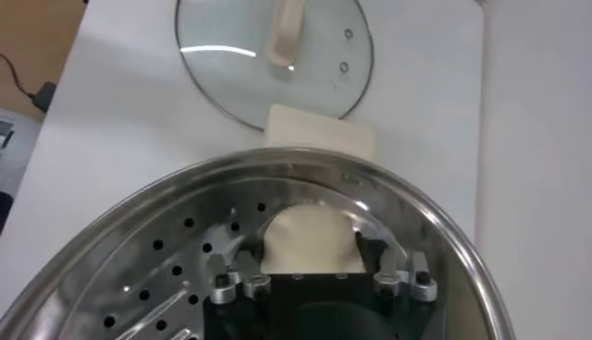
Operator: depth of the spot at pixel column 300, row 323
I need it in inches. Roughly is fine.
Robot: Approx. 5 inches.
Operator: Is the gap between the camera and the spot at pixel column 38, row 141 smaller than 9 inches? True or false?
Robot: False.
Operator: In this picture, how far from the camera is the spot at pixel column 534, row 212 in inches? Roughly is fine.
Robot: Approx. 17 inches.
